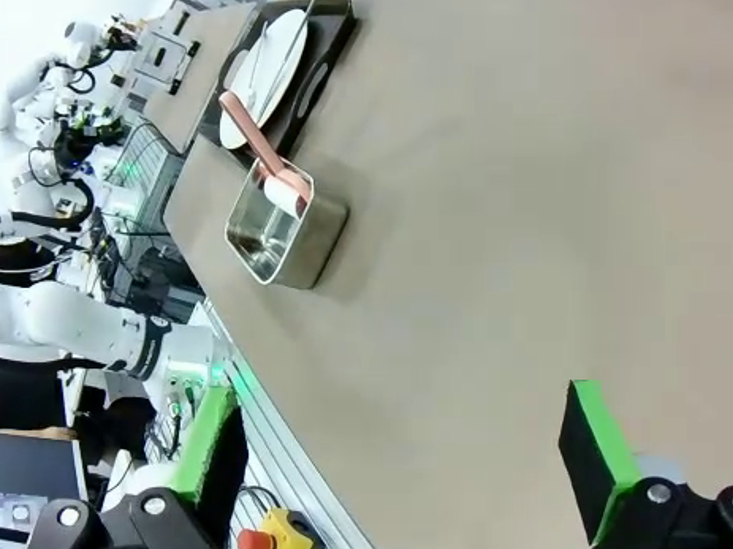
Can you tell how far the tray located at 320,65 is from the camera in m?
Answer:
The depth of the tray located at 320,65 is 0.76 meters.
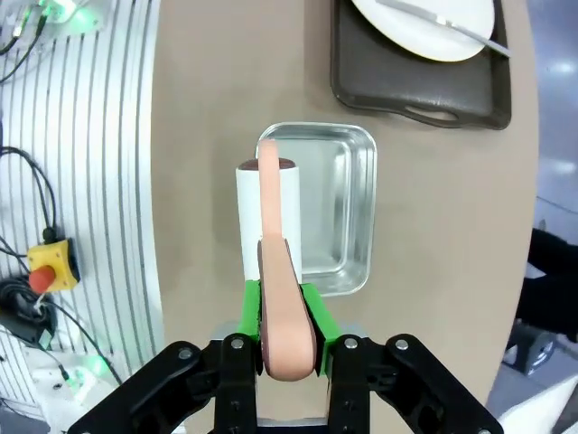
Can you tell how far the pan located at 339,208 is from the camera in m?
Answer:
The depth of the pan located at 339,208 is 0.39 meters.
